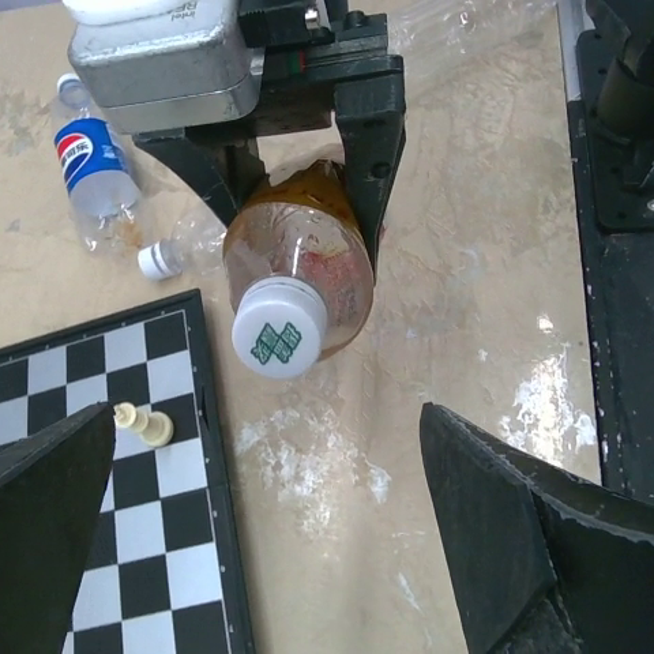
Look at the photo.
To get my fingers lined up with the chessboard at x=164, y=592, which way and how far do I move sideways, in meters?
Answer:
Left 0.078 meters.
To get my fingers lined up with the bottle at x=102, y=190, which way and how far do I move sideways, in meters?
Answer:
Left 0.158 meters.
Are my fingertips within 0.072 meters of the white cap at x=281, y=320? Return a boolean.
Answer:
True
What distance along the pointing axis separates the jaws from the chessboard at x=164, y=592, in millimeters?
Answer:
24 millimeters.
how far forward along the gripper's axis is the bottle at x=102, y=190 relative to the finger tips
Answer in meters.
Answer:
0.323 meters.
